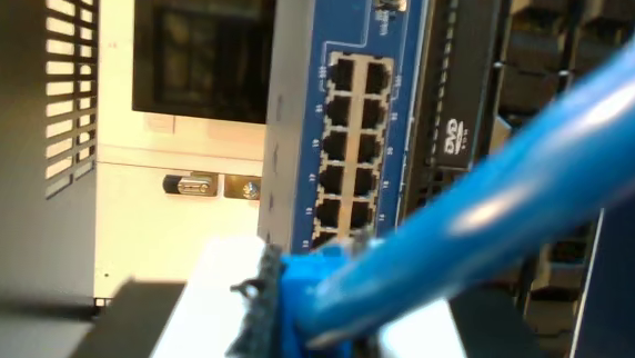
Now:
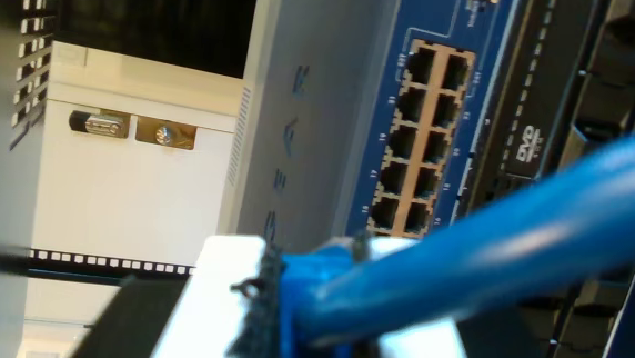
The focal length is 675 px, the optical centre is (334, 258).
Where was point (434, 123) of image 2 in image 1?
[364, 127]
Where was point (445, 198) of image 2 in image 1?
[386, 195]
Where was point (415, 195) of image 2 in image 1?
[356, 194]
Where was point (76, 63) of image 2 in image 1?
[165, 131]
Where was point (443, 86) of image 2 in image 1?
[367, 91]
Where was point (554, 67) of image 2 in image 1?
[467, 62]
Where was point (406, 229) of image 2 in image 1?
[352, 227]
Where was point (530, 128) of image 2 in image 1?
[453, 121]
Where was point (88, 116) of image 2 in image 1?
[180, 178]
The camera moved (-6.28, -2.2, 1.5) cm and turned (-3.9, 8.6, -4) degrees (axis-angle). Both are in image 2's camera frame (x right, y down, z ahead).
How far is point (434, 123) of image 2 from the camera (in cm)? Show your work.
In image 1: (364, 127)
Lens distortion: small
Without the rotation = (364, 127) rotated by (3.9, -8.6, 4) degrees = (273, 77)
Disparity in x = 273 - 434 = -161 px
Pixels from centre = 273 - 334 = -61 px
Depth = (focal length * move right - pixels from centre * move ahead) / disparity = (675 * (-6.28) - (-61) * 1.5) / (-161) = (-4239 - (-91.5)) / (-161) = -4147.5 / (-161) = 25.8 cm
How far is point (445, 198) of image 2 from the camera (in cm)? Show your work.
In image 1: (386, 195)
Lens distortion: small
Without the rotation = (386, 195) rotated by (3.9, -8.6, 4) degrees = (290, 149)
Disparity in x = 290 - 445 = -155 px
Pixels from centre = 290 - 334 = -44 px
Depth = (focal length * move right - pixels from centre * move ahead) / disparity = (675 * (-6.28) - (-44) * 1.5) / (-155) = (-4239 - (-66)) / (-155) = -4173 / (-155) = 26.9 cm
